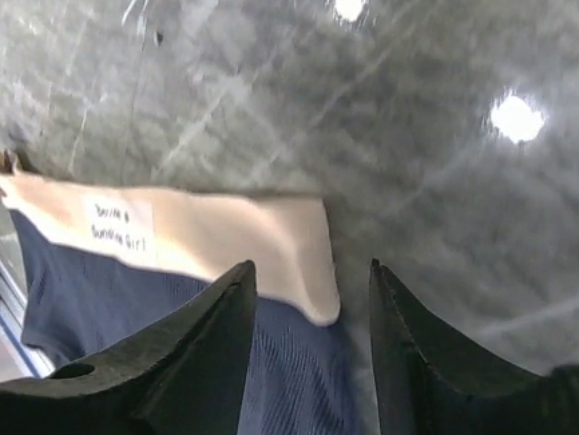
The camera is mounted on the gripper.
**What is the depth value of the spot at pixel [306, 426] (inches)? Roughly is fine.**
About 7 inches

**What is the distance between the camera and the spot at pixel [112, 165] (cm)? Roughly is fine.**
About 25 centimeters

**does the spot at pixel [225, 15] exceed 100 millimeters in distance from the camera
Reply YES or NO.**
YES

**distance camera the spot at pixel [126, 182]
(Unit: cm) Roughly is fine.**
About 24 centimeters

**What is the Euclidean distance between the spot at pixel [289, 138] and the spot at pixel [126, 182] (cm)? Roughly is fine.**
About 11 centimeters

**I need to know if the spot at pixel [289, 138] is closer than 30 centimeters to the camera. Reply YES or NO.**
YES

